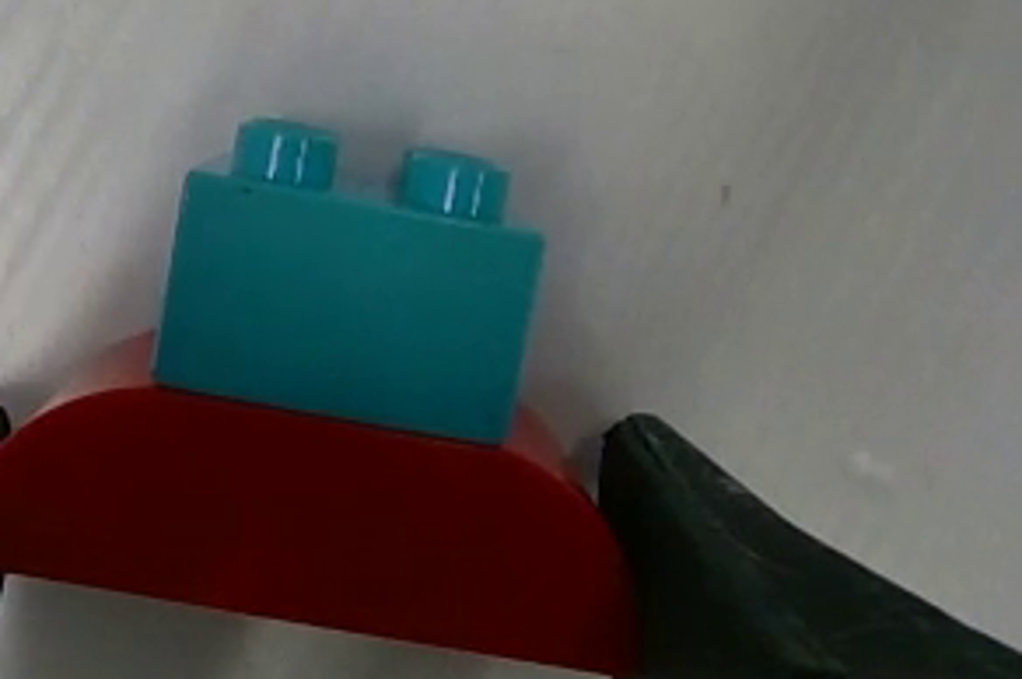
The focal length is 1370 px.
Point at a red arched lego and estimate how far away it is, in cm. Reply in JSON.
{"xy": [141, 488], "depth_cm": 11.5}
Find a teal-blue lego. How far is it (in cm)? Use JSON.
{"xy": [323, 295], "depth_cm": 11.6}
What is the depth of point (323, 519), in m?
0.115
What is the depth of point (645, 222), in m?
0.146
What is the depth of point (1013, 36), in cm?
14.4
